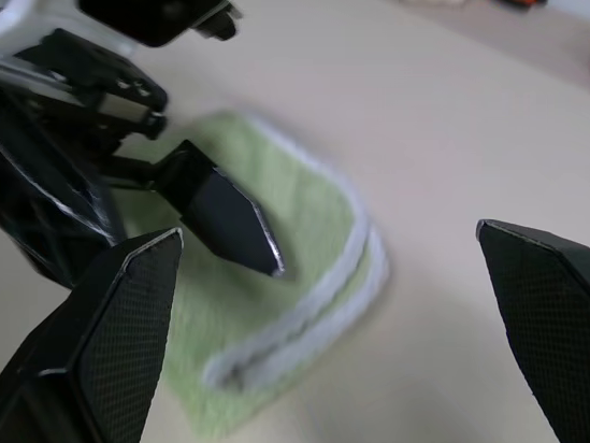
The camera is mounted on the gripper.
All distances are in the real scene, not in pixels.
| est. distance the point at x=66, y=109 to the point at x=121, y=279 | 8.3 cm |
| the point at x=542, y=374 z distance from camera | 7.7 cm |
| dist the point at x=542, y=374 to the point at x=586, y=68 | 48.3 cm |
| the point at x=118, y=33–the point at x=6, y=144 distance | 8.0 cm |
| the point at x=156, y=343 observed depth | 8.3 cm |
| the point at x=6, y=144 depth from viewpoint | 9.8 cm |
